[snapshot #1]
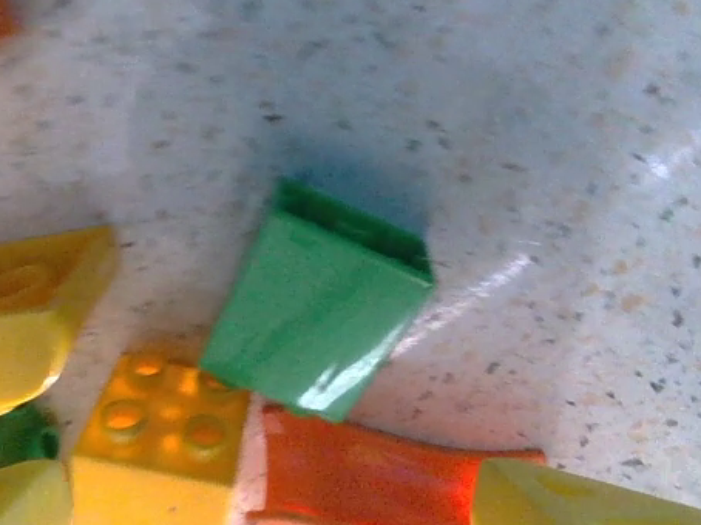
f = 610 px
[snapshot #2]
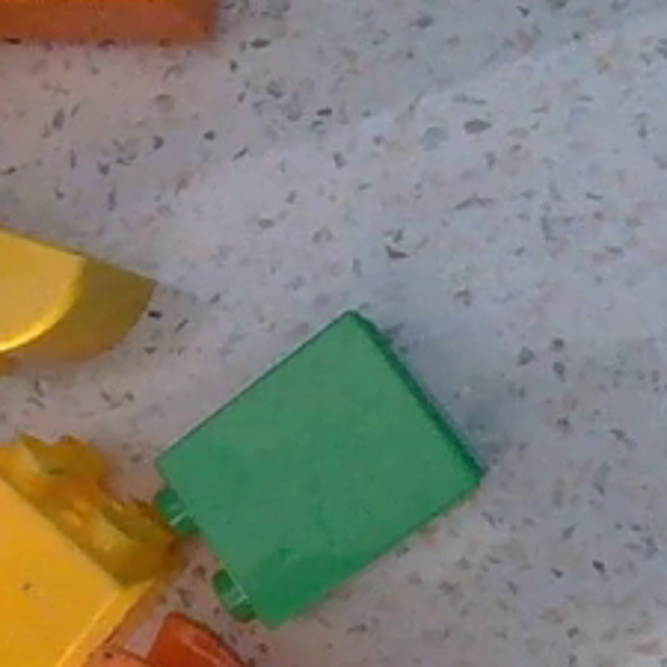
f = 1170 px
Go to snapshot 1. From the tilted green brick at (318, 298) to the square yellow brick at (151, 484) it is 0.05 metres.
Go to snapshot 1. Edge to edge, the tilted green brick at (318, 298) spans 0.03 metres.
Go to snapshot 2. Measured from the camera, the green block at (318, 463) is 0.17 metres away.
